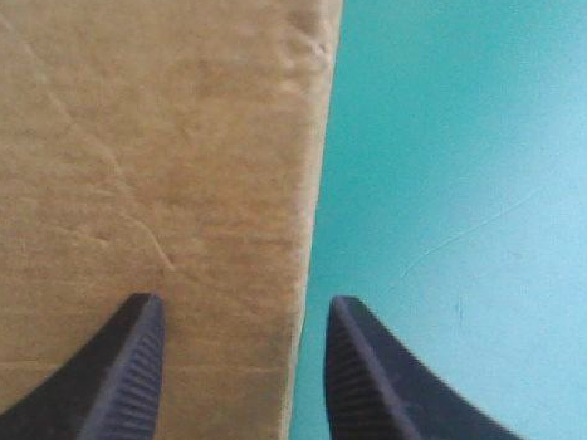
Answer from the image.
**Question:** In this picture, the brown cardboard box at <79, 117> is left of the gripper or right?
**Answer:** left

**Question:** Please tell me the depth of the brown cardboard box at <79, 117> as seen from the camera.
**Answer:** 10.7 centimeters

